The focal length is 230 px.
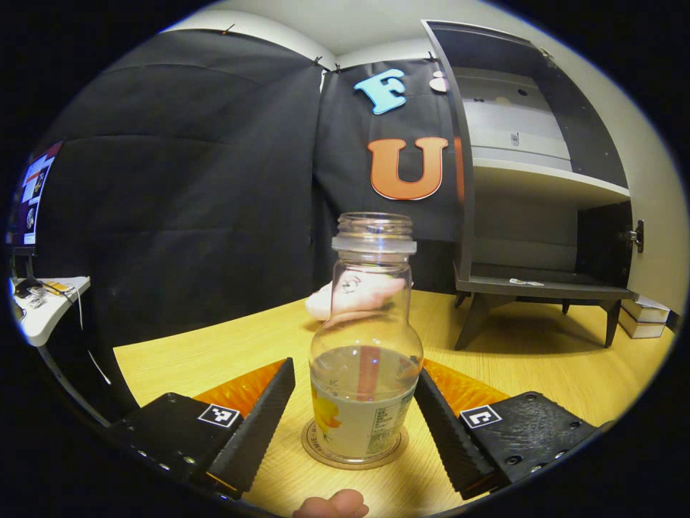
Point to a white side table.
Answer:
(48, 309)

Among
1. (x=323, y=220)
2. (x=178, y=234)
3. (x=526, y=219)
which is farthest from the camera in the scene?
(x=323, y=220)

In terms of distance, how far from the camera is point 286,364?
0.128m

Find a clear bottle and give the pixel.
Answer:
(366, 345)

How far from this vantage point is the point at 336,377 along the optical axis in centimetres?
9.6

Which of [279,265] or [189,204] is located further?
[279,265]

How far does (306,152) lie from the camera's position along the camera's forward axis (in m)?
0.861

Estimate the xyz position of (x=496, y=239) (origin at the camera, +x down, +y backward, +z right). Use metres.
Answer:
(-0.055, -0.464, 0.362)

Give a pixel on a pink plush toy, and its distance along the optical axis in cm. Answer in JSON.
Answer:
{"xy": [361, 293], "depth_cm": 9.9}

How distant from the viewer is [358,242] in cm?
9.8

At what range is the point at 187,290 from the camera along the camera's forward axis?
24.93 inches

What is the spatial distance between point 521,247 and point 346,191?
0.646m

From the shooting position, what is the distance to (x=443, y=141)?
66.3cm

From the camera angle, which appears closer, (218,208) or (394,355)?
(394,355)

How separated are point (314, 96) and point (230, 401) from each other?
1225 mm

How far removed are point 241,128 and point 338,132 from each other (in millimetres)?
412

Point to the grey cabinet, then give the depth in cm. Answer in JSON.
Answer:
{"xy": [533, 188], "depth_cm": 28.4}

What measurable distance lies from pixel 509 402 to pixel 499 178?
0.357 meters

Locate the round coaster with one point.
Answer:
(320, 454)

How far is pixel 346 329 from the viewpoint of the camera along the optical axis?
0.335 feet

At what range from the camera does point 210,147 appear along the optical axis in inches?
23.83

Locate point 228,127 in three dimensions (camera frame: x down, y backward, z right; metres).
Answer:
(-0.537, -0.626, -0.433)
